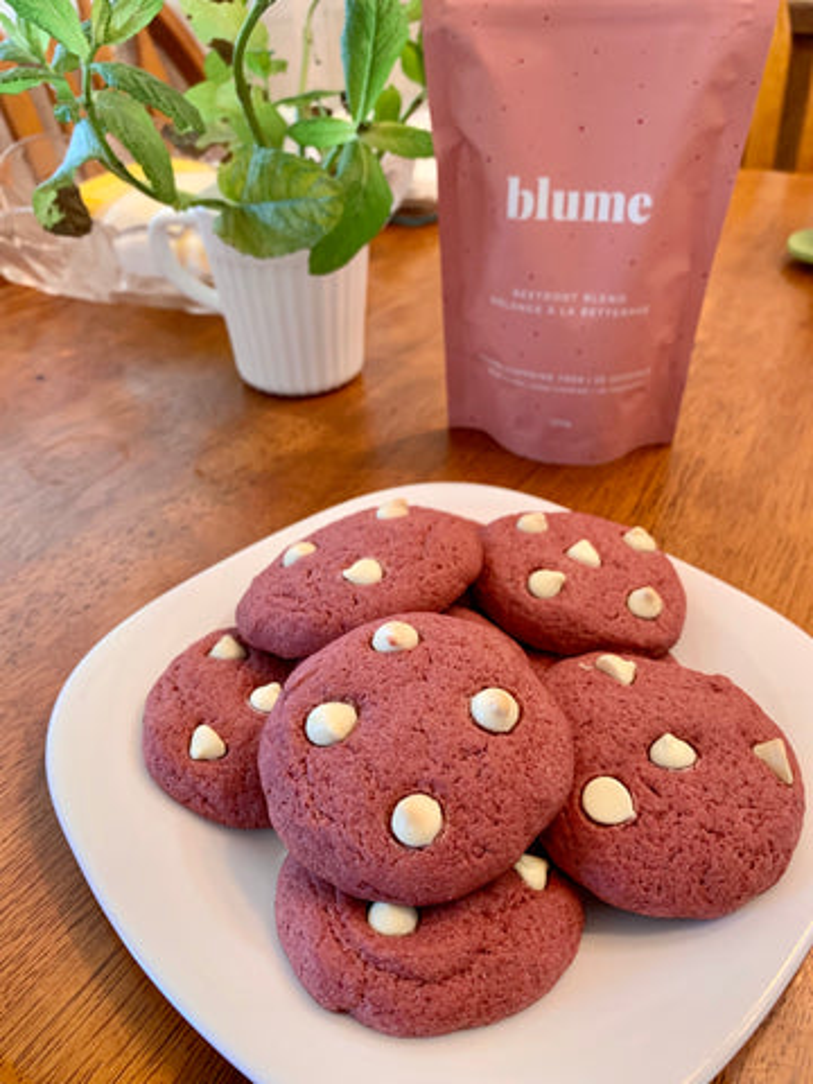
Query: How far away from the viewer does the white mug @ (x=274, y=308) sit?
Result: 487 millimetres.
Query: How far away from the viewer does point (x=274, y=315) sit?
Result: 490 millimetres.
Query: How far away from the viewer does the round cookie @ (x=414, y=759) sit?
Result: 295 millimetres.
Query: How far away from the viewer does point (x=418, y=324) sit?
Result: 590 millimetres.
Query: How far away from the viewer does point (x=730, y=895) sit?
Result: 293 millimetres.
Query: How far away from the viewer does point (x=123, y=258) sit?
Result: 599 millimetres.
